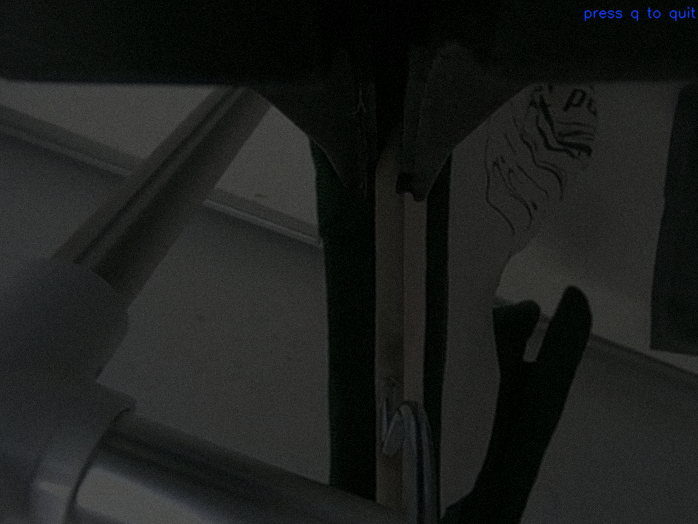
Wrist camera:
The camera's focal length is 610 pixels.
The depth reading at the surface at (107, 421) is 4 inches.
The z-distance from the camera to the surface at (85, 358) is 5 inches.
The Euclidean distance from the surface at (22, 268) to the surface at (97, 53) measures 4 inches.
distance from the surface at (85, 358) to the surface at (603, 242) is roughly 24 inches
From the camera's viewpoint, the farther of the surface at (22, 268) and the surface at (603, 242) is the surface at (603, 242).
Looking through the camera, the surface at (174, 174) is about 7 inches away.
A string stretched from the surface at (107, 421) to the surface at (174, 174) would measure 3 inches.
